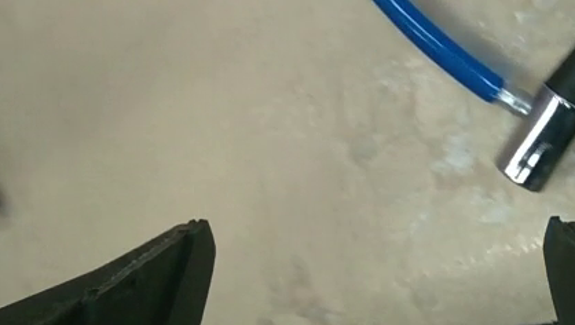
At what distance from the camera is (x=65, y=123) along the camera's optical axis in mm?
411

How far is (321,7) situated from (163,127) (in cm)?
12.9

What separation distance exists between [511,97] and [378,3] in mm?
69

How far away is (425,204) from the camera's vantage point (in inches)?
11.09

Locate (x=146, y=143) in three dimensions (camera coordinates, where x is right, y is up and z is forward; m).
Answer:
(-0.082, 0.012, 0.375)

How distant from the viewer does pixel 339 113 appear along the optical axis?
295 mm

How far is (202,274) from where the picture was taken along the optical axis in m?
0.148

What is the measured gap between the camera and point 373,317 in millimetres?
317

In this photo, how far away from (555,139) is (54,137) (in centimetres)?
32.5

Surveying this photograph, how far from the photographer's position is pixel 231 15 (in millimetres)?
315

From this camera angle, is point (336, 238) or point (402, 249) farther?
point (336, 238)

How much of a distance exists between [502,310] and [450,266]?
32 millimetres

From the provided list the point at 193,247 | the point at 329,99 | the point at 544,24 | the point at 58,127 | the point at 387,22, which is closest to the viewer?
the point at 193,247

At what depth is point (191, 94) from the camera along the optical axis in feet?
1.131

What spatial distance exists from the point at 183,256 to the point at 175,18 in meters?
0.230

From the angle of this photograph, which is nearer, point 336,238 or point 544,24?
point 544,24

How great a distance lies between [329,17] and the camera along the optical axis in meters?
0.284

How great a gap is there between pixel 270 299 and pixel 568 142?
19.9 cm

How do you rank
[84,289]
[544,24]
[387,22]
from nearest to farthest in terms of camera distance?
[84,289] → [544,24] → [387,22]

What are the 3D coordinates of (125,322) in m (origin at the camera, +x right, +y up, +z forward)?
(-0.026, -0.026, 0.106)

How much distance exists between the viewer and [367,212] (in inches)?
11.86

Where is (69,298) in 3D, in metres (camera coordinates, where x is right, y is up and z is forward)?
(-0.033, -0.021, 0.101)
